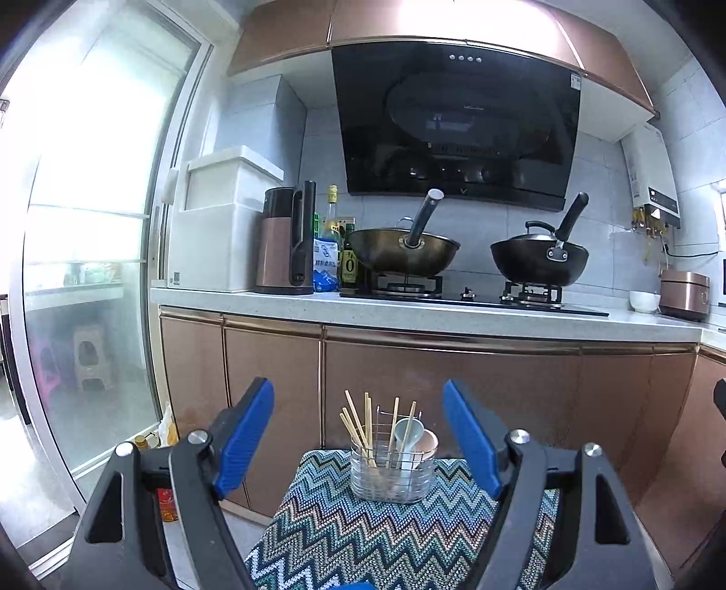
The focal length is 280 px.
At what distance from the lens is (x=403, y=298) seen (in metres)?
0.631

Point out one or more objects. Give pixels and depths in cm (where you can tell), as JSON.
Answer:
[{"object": "clear utensil holder", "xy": [391, 472]}, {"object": "copper cabinet doors", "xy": [514, 385], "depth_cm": 49.4}, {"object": "zigzag-patterned cloth", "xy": [363, 536], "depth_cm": 32.8}]

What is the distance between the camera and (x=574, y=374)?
1.514 feet

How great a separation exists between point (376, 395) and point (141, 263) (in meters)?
0.911

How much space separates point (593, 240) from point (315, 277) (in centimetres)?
118.7

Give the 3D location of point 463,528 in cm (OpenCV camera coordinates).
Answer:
(17.2, 37.0, 32.7)

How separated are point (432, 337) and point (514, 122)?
724 millimetres

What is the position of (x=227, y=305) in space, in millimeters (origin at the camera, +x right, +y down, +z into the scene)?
(-309, 1, 599)

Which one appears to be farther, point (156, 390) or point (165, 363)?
point (156, 390)

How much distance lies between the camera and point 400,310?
0.519 meters

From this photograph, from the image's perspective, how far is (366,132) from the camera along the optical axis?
84.4 cm

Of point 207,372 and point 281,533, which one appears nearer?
point 281,533

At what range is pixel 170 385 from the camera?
0.688m

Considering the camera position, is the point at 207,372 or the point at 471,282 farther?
the point at 471,282

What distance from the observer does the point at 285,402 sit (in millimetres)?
601

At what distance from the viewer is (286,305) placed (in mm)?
566

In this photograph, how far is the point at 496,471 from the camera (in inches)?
2.50

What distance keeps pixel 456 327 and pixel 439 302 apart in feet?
0.352
